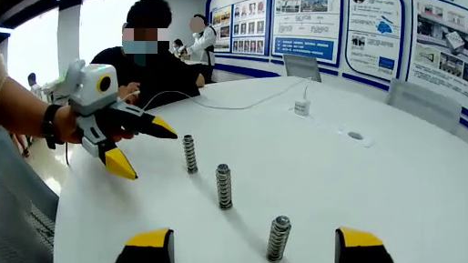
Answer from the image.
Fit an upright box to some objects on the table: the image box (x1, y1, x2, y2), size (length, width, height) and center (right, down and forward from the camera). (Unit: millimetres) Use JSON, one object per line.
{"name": "metal spring bolt", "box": [266, 216, 291, 262], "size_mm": [15, 9, 57], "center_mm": [34, 93, 138]}
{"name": "metal spring bolt", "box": [216, 164, 232, 209], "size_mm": [16, 8, 55], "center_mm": [-11, 64, 205]}

